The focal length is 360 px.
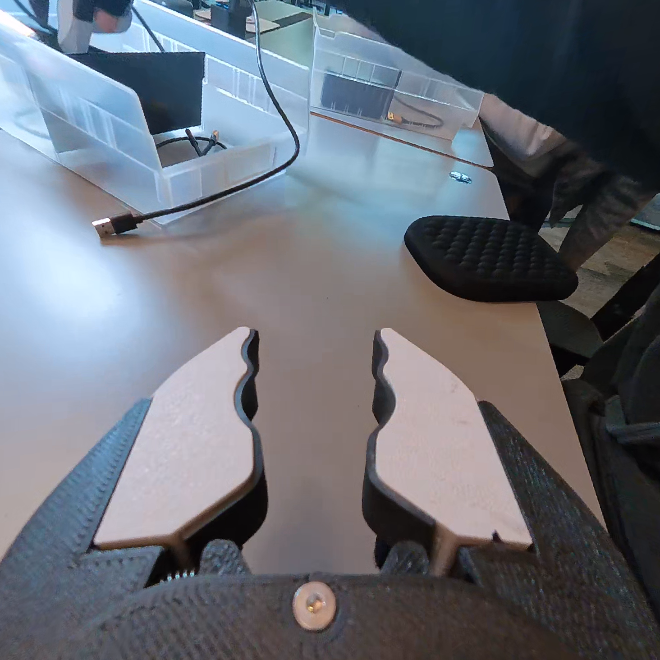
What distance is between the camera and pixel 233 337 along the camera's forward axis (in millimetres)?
117

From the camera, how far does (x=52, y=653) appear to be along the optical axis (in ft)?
0.14

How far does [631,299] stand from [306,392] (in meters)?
0.72

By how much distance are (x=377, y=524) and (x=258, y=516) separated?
0.081 ft

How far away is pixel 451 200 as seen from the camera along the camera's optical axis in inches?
19.91

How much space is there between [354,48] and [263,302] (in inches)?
20.03

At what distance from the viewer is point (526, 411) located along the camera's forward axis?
0.27m

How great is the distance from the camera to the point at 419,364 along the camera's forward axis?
106 millimetres

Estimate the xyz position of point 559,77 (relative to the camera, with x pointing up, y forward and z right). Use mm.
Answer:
(187, 297, 172)

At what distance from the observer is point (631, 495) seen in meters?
0.22

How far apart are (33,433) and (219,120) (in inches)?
16.48

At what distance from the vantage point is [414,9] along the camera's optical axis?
29.1cm

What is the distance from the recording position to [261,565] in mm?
158

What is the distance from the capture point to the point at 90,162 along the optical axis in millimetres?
321

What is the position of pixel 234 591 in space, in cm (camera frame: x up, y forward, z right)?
(-3.7, 4.8, -1.4)

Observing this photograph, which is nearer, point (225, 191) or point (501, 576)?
point (501, 576)

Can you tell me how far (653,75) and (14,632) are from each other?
408mm

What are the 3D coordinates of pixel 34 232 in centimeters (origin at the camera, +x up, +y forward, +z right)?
(7.3, 27.7, -22.8)

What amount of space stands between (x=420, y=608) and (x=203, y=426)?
0.06 m
